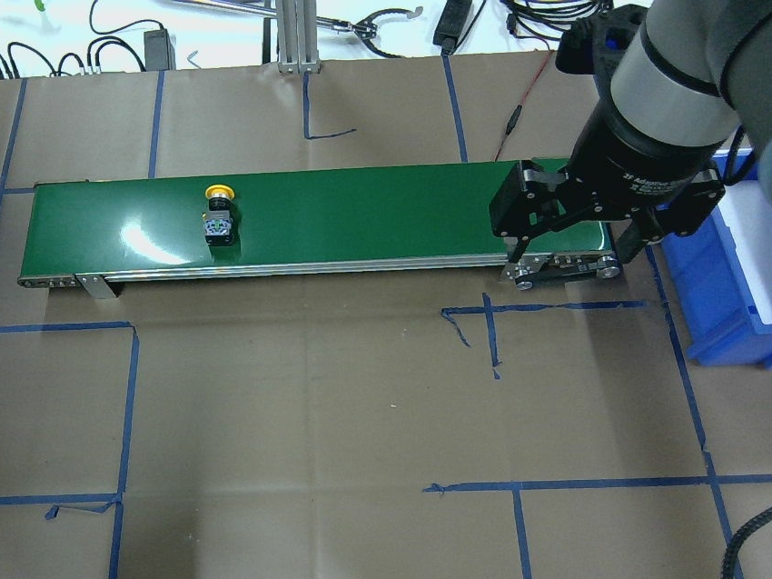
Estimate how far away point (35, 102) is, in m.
1.09
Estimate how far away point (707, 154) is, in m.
0.36
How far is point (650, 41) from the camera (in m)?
0.34
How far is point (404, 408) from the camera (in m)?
0.83
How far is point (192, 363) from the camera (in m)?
0.87
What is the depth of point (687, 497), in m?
0.77
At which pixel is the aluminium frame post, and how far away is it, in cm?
(297, 22), 97.8 cm
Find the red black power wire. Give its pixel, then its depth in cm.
(513, 120), 100.3 cm
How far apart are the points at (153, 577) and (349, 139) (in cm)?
69.5
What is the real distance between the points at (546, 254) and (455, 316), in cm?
14.2
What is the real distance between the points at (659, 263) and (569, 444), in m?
0.30
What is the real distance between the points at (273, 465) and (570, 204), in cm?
49.1
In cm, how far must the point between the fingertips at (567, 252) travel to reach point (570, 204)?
8.9
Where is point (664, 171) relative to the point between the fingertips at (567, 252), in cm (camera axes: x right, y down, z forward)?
-0.9, -3.0, -15.6
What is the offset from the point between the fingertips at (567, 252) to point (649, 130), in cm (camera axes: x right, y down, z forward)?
-2.8, -4.9, -17.5
